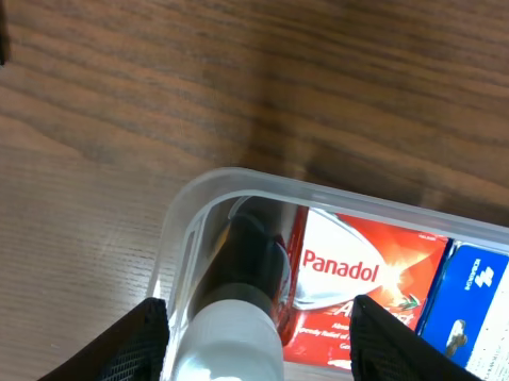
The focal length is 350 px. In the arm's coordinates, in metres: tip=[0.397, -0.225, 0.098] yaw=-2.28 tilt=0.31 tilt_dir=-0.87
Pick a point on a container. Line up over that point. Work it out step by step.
Container: at (206, 200)
Spot straight below the gripper: (238, 224)
Offset right in the picture ~ -0.019 m
Offset up in the picture ~ 0.014 m
Picture right, in the arm's axes = (cos(yaw), sin(yaw)) = (cos(-2.28), sin(-2.28)) = (-0.651, -0.759)
Picture up, in the arm's axes = (-sin(yaw), cos(yaw)) = (0.759, -0.651)
Move = offset right * picture right + offset up * picture up = -0.019 * (-0.651, -0.759) + 0.014 * (0.759, -0.651) = (0.023, 0.005) m
New position = tip + move = (0.397, -0.225) + (0.023, 0.005) = (0.420, -0.220) m
Length of the move = sqrt(0.023**2 + 0.005**2) = 0.024 m
Already lined up (within 0.02 m)? 0.024 >= 0.02, so no
